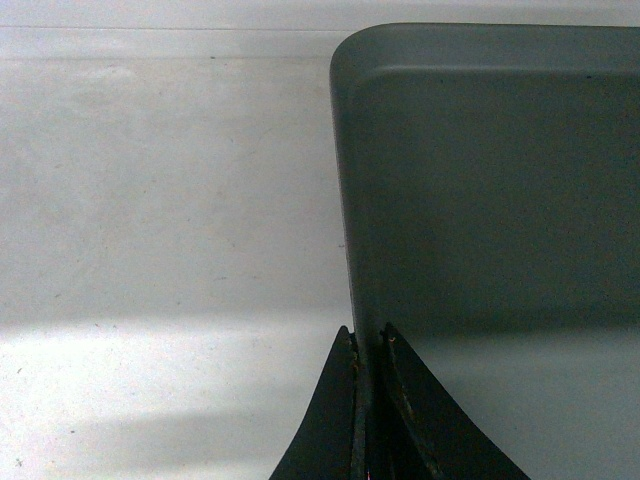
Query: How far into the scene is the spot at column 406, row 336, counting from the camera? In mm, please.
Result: 105 mm.
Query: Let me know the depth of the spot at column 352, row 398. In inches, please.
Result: 2.8 in.
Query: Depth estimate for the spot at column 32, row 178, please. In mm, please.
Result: 238 mm.
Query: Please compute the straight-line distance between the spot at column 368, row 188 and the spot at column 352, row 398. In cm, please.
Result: 8.2 cm.
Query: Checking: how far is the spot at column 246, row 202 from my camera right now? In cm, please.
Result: 22.8 cm.
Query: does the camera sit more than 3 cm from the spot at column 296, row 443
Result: Yes.
